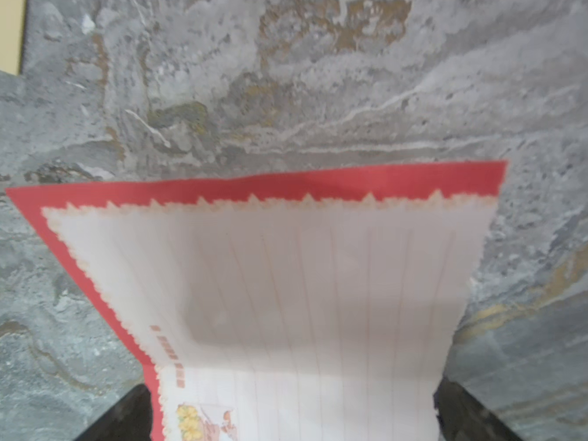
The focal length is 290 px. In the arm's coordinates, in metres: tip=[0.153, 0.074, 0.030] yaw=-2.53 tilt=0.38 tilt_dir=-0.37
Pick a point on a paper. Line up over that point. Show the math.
Paper: pixel (267, 402)
Where the gripper would land: (314, 359)
Error right in the picture ≈ -0.020 m
Error up in the picture ≈ -0.021 m
Picture right, in the arm's axes = (cos(yaw), sin(yaw)) = (cos(-2.53), sin(-2.53)) = (-0.819, -0.574)
Picture up, in the arm's axes = (-sin(yaw), cos(yaw)) = (0.574, -0.819)
Move = error right × picture right + error up × picture up = -0.020 × (-0.819, -0.574) + (-0.021) × (0.574, -0.819) = (0.004, 0.029) m
Goal = tip + move = (0.153, 0.074) + (0.004, 0.029) = (0.157, 0.103) m
Distance to move = √(0.004² + 0.029²) = 0.029 m
Lined up before the move (within 0.02 m)? 0.029 ≥ 0.02, so no
